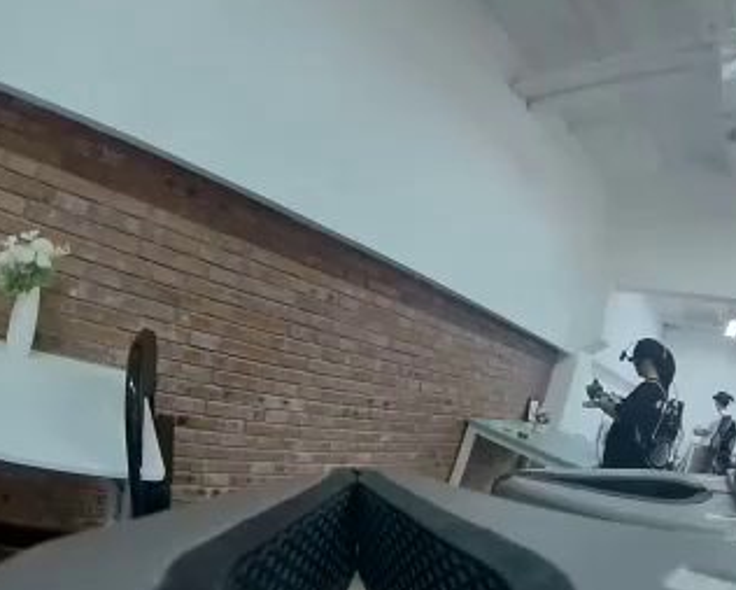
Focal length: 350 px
Operator: Guess how far point (257, 446) is from the lens. Give it in m.
Robot: 1.30
Operator: Say how far point (401, 31) is from point (578, 113). Give it in m.
Robot: 1.79
Operator: What's the range from the camera to point (632, 239)? Give it in m.
Robot: 2.86
